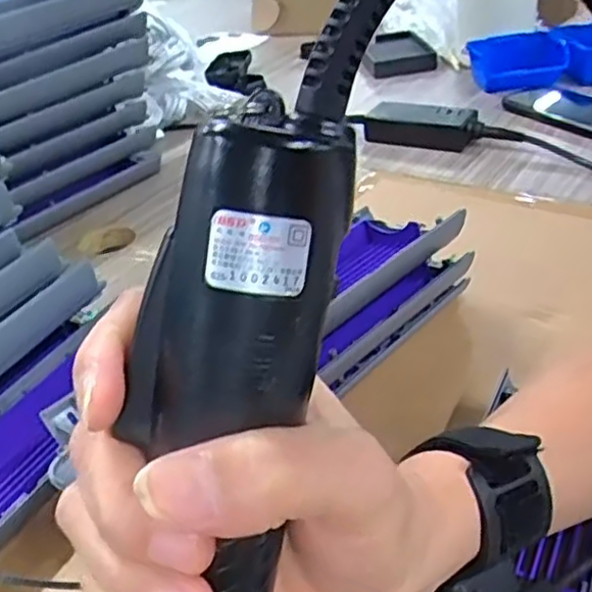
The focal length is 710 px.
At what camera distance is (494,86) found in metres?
1.01

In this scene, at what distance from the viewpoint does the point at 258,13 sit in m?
1.42

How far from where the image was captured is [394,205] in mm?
744

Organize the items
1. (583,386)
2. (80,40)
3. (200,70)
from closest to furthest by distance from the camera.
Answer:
(583,386)
(80,40)
(200,70)

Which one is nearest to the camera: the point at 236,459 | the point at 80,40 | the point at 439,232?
the point at 236,459

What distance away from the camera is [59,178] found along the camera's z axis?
28.58 inches

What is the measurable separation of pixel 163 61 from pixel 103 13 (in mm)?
179

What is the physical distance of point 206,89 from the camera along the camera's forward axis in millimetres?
1038

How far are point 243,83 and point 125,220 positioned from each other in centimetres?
45.3

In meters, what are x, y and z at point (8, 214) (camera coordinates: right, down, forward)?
(-0.200, -0.056, 0.494)

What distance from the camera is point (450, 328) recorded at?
0.51 meters

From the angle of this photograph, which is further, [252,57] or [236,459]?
[252,57]

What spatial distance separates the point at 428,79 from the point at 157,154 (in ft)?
1.50

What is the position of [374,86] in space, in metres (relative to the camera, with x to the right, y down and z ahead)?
(0.115, -0.309, 1.048)

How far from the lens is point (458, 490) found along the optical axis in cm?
21.6

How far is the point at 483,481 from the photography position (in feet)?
0.74

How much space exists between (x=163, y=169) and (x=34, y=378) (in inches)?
16.55

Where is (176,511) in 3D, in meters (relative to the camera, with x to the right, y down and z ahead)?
(-0.024, 0.043, 0.138)

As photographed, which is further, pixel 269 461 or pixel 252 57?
pixel 252 57

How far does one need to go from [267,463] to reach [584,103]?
0.98 m

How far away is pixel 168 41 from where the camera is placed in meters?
0.94

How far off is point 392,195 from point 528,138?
18.1 cm

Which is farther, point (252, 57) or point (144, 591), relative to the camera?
point (252, 57)
